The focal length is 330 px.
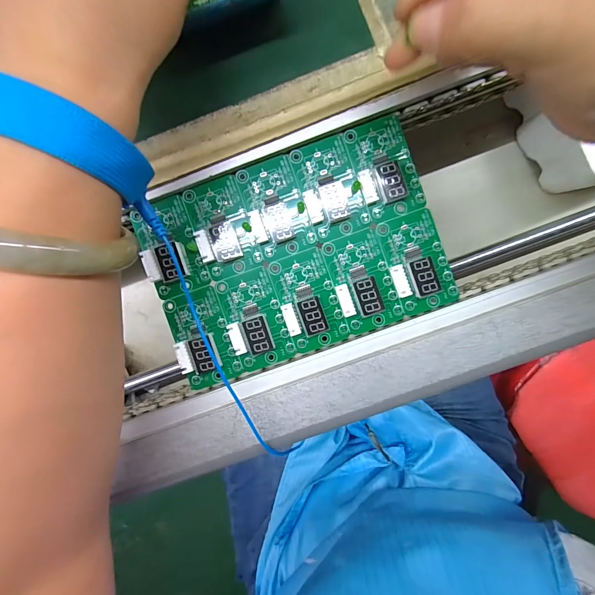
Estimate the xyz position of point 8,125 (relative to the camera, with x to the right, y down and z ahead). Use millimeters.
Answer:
(-94, -56, 106)

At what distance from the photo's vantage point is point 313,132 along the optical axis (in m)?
0.21

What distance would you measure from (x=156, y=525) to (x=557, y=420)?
1.27 meters

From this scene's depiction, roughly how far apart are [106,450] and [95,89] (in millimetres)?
154

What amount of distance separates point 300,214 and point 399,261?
70 mm

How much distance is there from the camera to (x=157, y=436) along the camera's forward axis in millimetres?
209

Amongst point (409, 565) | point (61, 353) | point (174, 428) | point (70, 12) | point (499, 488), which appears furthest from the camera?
point (499, 488)

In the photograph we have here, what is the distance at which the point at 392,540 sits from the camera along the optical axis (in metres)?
0.19

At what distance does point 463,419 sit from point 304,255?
296 millimetres

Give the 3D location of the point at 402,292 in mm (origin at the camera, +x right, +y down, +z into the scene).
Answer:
(66, -3, 205)

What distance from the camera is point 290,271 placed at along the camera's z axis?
0.21 meters

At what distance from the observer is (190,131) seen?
195 mm

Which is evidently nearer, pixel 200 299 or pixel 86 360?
pixel 86 360

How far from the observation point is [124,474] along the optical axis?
207 millimetres

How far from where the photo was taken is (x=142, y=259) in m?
0.21

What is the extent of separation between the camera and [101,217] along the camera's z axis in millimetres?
125

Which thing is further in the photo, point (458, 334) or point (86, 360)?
point (458, 334)

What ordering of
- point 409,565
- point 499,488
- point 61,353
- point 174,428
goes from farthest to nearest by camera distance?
point 499,488 > point 174,428 > point 409,565 > point 61,353

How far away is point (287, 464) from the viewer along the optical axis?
14.01 inches

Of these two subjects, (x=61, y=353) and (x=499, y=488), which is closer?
(x=61, y=353)

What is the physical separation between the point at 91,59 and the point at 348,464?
1.150 feet

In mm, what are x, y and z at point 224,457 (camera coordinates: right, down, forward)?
(-46, 101, 205)

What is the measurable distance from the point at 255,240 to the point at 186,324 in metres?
0.07
